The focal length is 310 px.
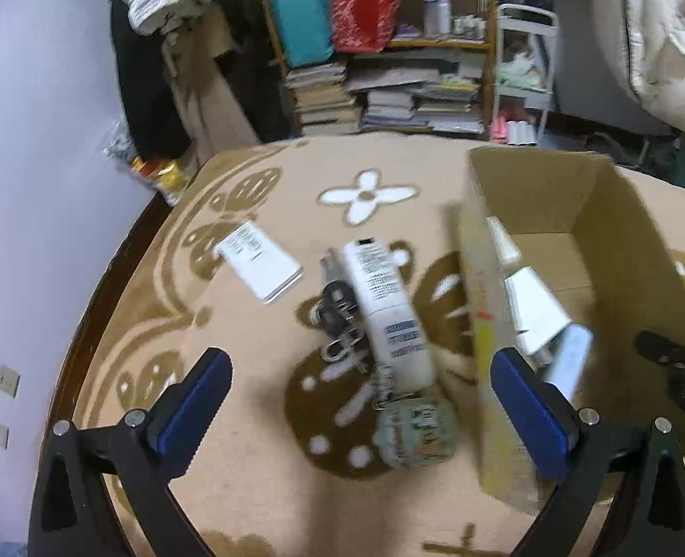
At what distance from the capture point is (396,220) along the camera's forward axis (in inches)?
12.69

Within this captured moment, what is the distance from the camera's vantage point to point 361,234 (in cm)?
32.0

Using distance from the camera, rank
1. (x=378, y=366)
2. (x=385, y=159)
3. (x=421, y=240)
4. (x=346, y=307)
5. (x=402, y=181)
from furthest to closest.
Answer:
(x=385, y=159) → (x=402, y=181) → (x=421, y=240) → (x=346, y=307) → (x=378, y=366)

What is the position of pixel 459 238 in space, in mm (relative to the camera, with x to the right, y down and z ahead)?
(117, -39, 294)

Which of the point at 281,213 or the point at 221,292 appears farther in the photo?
the point at 281,213

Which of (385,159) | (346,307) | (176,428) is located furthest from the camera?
(385,159)

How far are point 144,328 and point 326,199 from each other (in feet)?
0.902

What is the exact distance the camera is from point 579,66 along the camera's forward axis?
2.460 feet

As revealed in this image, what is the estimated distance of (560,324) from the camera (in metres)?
0.201

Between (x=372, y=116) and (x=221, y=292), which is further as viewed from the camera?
(x=372, y=116)

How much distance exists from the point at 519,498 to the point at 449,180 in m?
0.335

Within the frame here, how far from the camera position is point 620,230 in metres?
0.183

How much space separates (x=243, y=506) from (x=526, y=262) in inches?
13.22

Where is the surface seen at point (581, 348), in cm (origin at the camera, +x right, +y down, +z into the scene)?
(18.7, 5.9, 18.7)

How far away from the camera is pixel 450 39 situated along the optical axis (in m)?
0.696

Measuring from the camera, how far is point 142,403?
0.267m

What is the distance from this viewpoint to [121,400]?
270 millimetres

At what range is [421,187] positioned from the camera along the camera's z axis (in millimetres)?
346

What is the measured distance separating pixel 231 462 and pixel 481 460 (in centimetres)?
20.0

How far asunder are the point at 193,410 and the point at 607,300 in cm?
31.7

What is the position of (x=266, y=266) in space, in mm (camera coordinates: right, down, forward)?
(-75, -11, 300)

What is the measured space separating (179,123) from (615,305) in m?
1.139
